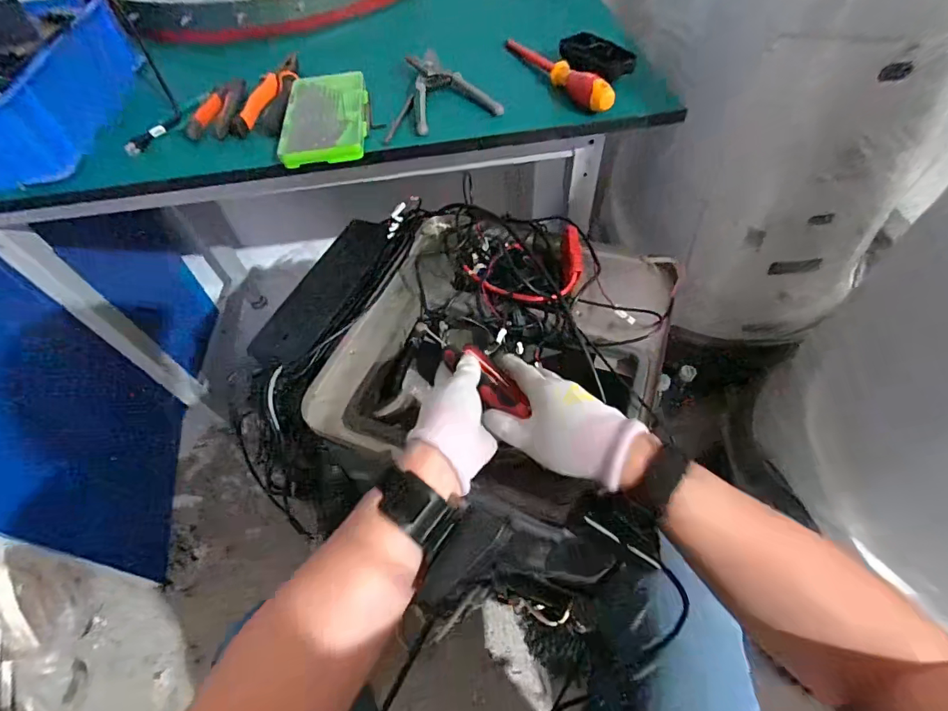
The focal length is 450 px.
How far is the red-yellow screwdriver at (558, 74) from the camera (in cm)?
58.4
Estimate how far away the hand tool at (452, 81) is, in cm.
59.2
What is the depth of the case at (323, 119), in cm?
56.9
